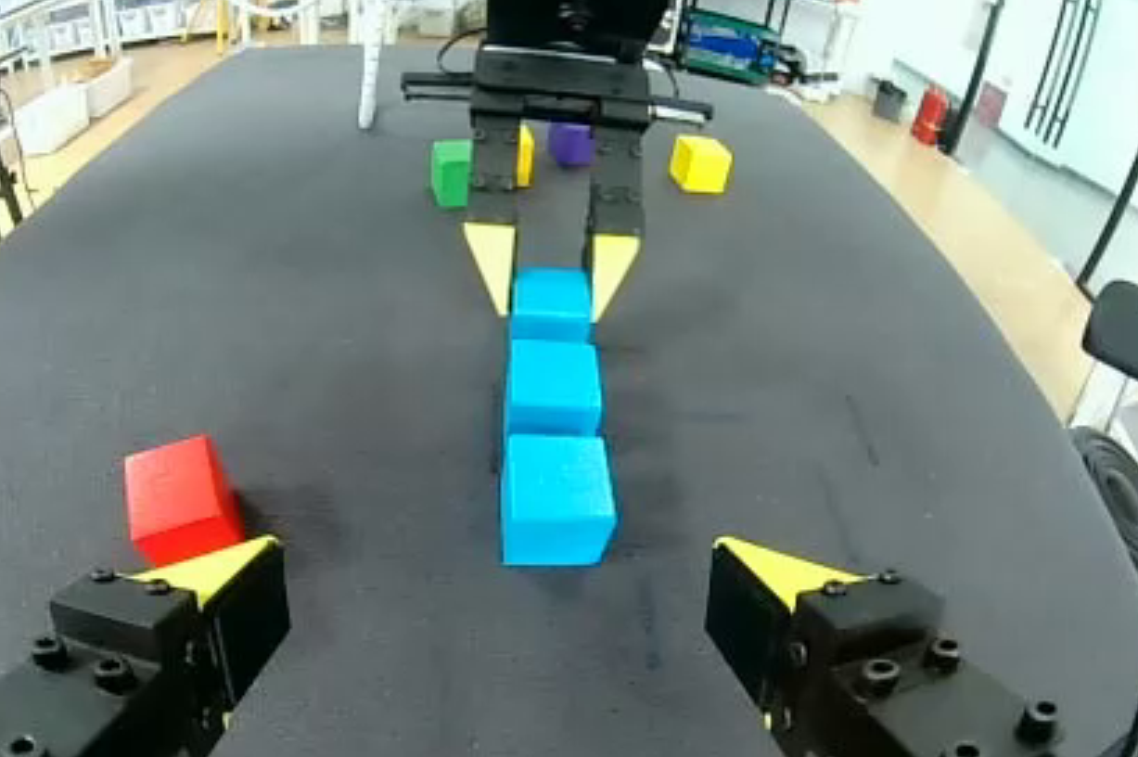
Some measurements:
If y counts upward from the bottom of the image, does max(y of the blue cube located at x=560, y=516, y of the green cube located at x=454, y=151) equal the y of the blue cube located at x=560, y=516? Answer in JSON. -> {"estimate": "no"}
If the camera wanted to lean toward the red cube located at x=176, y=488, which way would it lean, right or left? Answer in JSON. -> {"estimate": "left"}
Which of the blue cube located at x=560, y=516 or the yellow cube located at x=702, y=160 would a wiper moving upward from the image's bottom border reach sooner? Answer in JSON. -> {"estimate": "the blue cube"}
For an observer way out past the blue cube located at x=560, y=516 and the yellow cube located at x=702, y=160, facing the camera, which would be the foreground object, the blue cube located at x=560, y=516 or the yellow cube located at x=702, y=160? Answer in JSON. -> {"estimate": "the yellow cube"}
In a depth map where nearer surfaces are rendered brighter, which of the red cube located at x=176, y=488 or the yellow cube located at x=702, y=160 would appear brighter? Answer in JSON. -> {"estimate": "the red cube"}
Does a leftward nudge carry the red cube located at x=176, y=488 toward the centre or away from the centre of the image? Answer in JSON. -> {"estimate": "away from the centre"}
